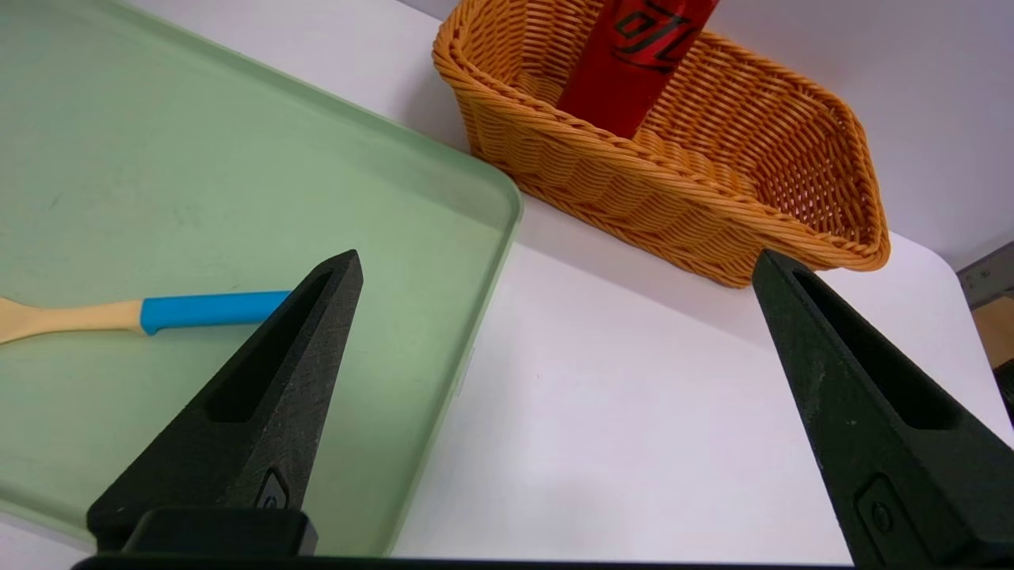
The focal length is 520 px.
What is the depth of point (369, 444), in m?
0.236
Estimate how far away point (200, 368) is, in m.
0.232
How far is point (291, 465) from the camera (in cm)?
8.0
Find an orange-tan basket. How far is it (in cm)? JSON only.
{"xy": [673, 197], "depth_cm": 29.6}
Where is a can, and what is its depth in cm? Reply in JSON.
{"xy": [633, 55], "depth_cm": 28.7}
